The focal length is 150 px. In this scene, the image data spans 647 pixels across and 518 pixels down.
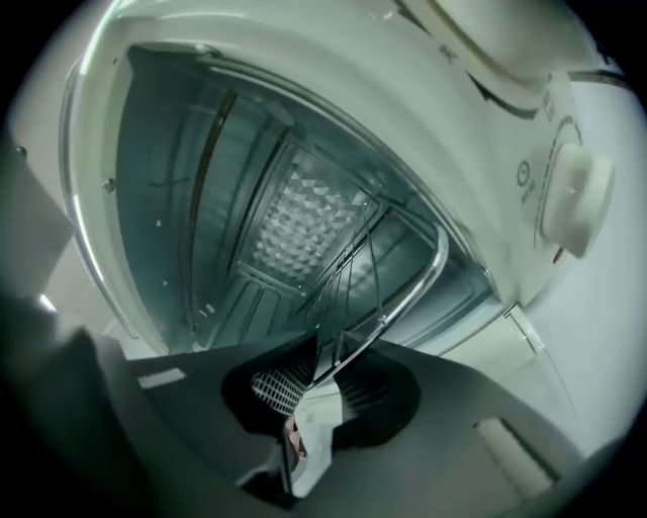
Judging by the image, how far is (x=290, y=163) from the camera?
0.222m

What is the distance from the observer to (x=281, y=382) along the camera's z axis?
6.7 cm

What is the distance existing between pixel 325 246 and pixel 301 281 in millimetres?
117

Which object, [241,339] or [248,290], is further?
[248,290]

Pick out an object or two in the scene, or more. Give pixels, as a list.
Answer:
- control knob (576,197)

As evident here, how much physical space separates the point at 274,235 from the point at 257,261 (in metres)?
0.085

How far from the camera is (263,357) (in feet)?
0.188

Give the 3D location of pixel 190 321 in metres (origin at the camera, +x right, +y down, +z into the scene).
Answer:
(-0.215, 0.102, 0.183)

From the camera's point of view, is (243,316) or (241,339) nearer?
(241,339)

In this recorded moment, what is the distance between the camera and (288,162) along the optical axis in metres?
0.221

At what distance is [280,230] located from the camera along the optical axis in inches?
11.45

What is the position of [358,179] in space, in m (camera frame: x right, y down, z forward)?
(0.052, -0.125, 0.228)

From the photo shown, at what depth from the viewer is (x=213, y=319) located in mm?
223

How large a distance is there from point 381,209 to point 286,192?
0.166 m

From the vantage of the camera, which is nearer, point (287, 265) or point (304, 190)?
point (304, 190)

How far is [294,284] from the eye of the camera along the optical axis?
1.227ft

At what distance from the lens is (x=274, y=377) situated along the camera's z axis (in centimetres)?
6.3

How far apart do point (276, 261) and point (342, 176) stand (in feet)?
0.732
